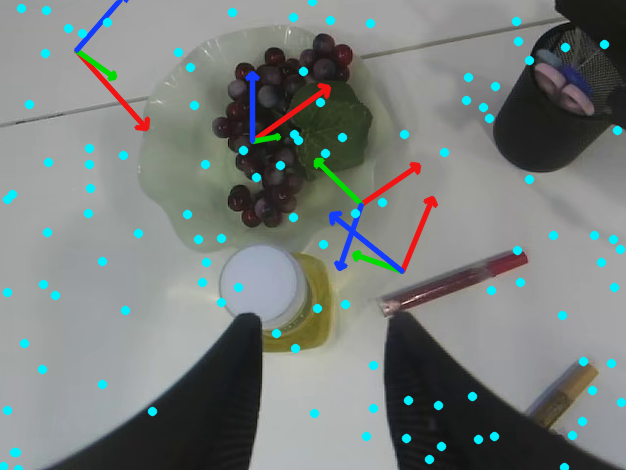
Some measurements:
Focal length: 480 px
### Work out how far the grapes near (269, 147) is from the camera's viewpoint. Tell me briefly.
It's about 16.7 in away.

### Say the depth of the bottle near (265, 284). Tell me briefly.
Around 8.9 in.

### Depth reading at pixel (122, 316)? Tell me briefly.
Estimated at 17.1 in.

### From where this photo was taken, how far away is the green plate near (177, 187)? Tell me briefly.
Its depth is about 16.9 in.

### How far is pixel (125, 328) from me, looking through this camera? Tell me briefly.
Its depth is about 16.9 in.

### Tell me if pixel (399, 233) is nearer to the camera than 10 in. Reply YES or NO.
NO.

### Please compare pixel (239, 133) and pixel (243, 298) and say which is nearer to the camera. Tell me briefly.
pixel (243, 298)

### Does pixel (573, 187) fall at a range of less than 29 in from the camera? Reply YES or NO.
YES.

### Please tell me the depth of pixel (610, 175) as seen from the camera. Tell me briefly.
It's roughly 17.2 in from the lens.

